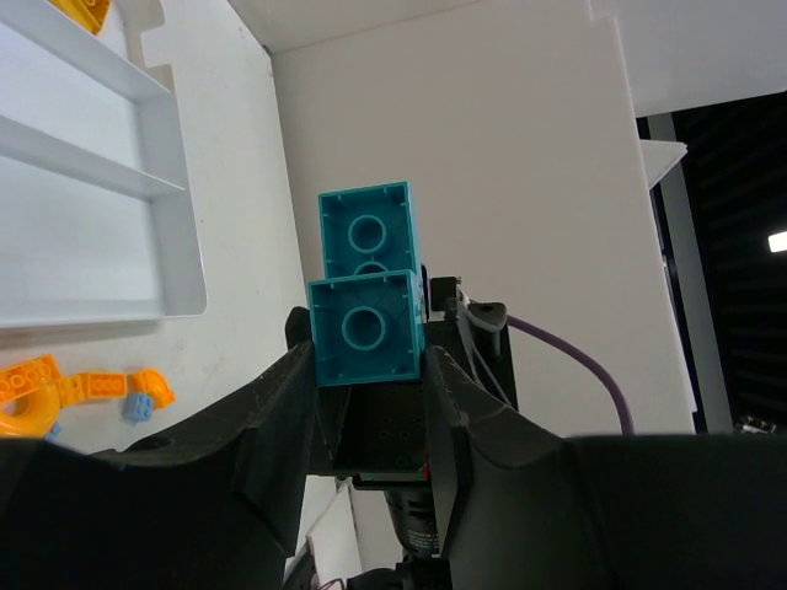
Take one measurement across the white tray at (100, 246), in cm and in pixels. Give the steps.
True span ≈ 18.2 cm
Edges: (103, 46), (103, 321)
Span in the image = 321 - 46 = 275 px
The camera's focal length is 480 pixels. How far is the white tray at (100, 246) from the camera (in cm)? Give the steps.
Depth = focal length × true span / span in the image = 480 × 18.2 / 275 = 31.8 cm
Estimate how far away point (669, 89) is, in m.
1.151
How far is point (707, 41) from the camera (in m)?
0.956
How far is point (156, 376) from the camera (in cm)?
34.9
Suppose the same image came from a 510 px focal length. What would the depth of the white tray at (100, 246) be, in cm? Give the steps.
Depth = focal length × true span / span in the image = 510 × 18.2 / 275 = 33.8 cm
